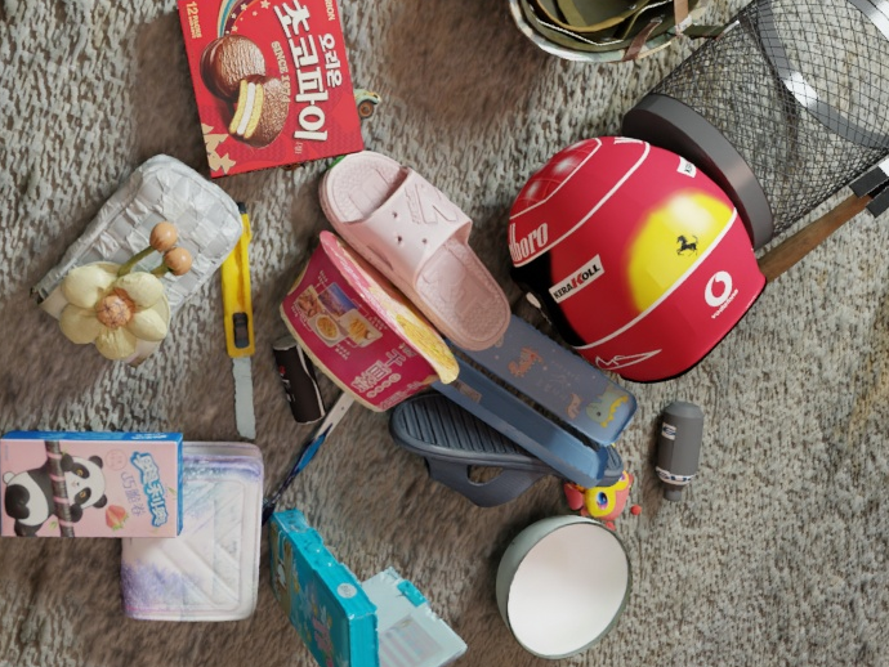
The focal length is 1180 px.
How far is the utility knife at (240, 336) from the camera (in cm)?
109.8
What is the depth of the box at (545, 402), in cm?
118.3
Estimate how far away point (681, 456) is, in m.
1.297
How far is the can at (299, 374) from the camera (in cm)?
112.1
